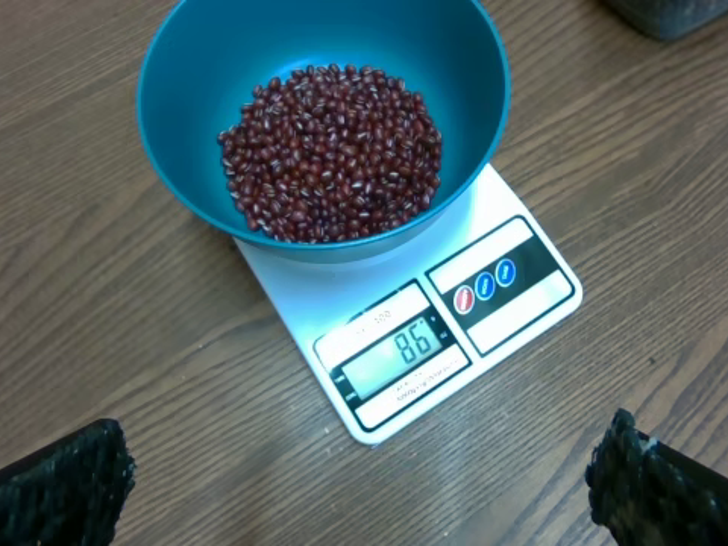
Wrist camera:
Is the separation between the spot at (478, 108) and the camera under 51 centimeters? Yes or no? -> yes
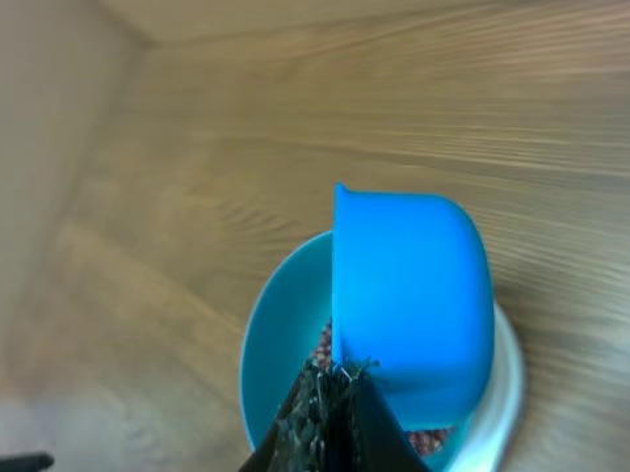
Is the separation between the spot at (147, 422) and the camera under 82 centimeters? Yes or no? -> yes
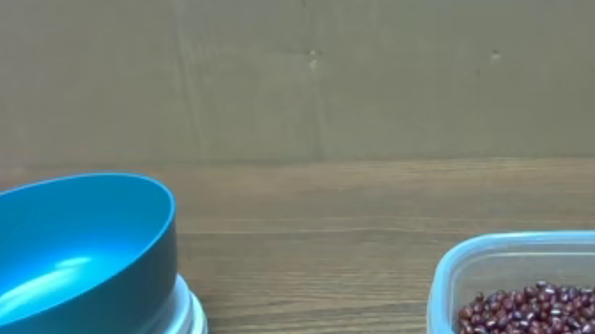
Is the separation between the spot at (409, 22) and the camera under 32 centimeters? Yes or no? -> no
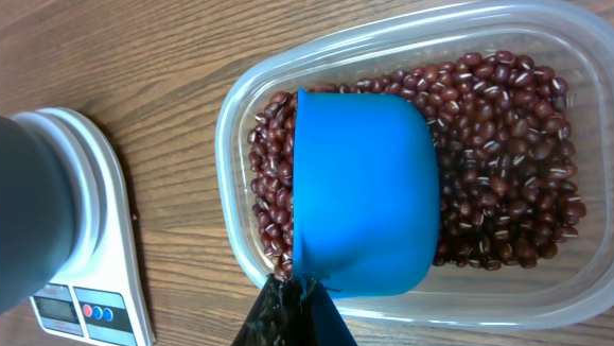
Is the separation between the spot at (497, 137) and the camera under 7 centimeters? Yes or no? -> no
